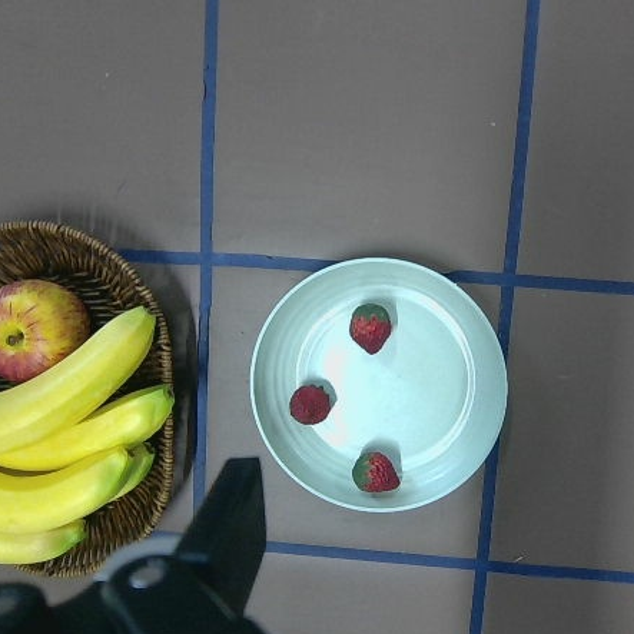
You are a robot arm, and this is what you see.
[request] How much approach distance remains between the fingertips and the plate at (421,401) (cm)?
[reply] 35.1 cm
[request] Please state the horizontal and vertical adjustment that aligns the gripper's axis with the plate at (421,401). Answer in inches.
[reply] left by 0.6 in and down by 4.3 in
